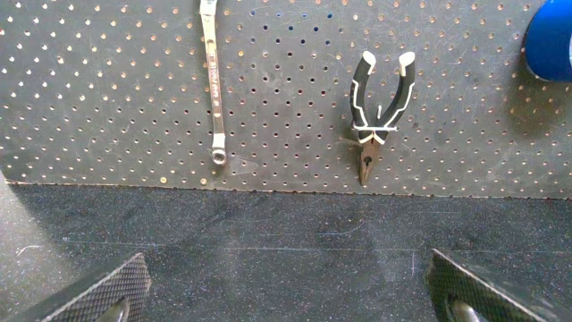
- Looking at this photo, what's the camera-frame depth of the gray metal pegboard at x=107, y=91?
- 32.4 centimeters.
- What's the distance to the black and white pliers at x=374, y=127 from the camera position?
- 30.2 centimeters.
